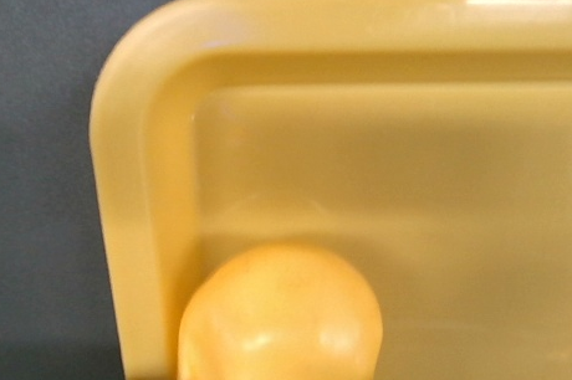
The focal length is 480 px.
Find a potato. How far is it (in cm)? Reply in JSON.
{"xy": [281, 334], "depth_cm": 12.6}
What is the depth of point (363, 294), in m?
0.14
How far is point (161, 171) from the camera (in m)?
0.14
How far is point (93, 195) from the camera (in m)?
0.16
